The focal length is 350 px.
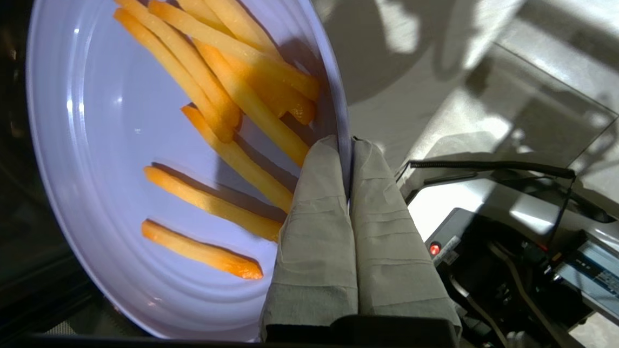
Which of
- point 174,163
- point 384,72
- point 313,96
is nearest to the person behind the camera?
point 313,96

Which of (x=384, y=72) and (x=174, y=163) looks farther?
(x=384, y=72)

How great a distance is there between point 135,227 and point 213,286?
5.9 centimetres

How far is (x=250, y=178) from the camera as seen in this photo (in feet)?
0.516

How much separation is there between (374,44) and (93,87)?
0.188 meters

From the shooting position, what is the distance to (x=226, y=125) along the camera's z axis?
0.160 m

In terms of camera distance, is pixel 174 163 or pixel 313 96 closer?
pixel 313 96

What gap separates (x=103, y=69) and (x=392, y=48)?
189 mm

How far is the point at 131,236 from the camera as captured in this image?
0.198 metres

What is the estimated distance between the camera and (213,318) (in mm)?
175

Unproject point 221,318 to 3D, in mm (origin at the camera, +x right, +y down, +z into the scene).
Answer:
(-44, 72, 173)

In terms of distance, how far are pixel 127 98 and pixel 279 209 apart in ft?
0.363

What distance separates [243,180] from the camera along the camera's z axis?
169 millimetres

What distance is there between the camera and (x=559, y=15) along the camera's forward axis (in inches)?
8.23

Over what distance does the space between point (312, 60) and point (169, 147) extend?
0.096 m

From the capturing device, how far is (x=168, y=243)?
0.185m

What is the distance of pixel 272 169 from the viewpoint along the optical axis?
0.159 metres

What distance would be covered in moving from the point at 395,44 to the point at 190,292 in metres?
0.212

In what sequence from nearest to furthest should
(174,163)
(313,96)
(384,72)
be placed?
(313,96) < (174,163) < (384,72)

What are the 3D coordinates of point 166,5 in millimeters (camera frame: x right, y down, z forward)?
(-64, -75, 152)

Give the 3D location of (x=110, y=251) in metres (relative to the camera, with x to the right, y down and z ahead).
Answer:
(-0.113, 0.043, 0.196)

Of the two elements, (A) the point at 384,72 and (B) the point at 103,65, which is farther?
(A) the point at 384,72

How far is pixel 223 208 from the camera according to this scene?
0.551ft
